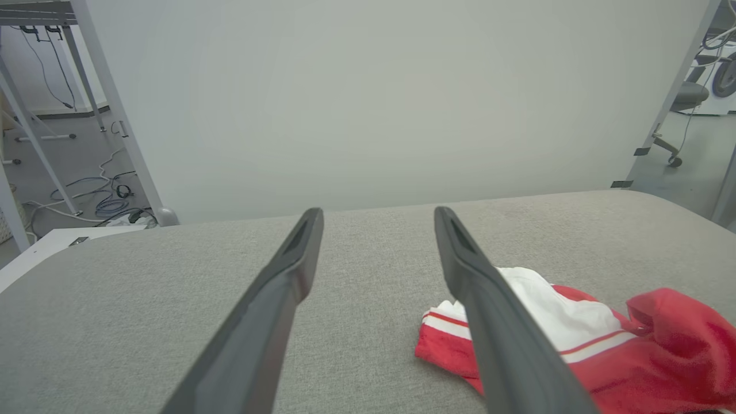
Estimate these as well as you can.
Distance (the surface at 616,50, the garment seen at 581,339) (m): 0.620
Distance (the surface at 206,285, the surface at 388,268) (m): 0.200
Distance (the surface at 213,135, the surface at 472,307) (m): 0.632
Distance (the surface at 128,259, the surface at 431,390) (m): 0.383
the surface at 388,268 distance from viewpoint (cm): 32.3
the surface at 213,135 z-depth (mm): 576
